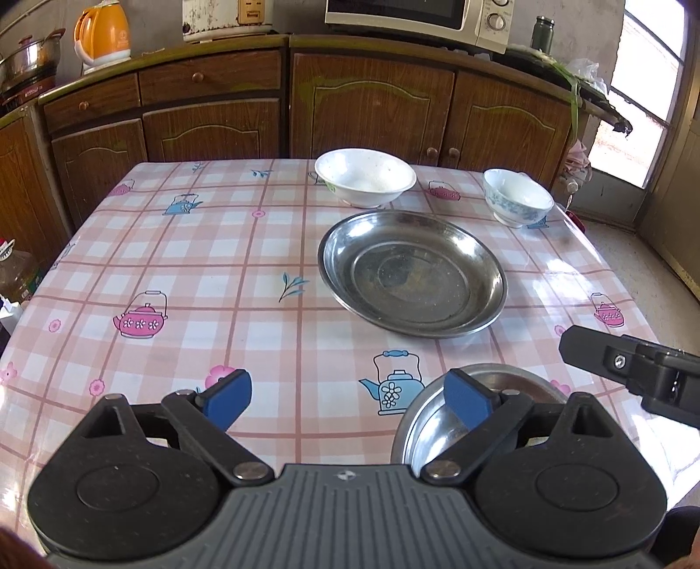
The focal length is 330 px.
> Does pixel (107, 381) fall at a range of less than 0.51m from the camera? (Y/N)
Y
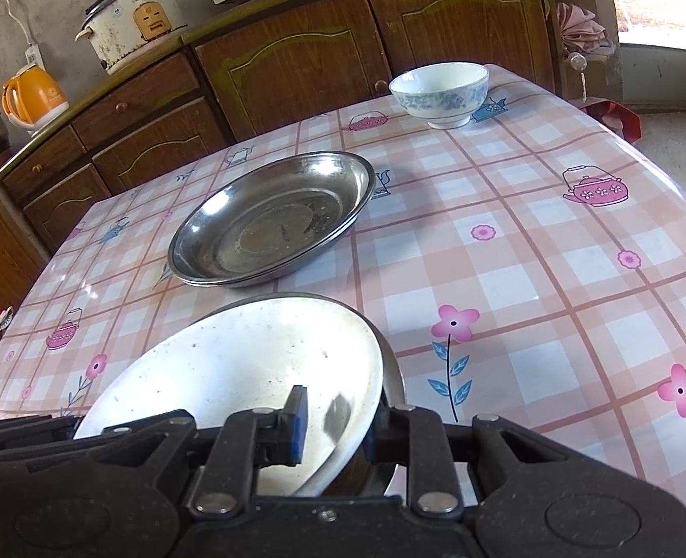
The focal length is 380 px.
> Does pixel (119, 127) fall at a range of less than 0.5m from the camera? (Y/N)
N
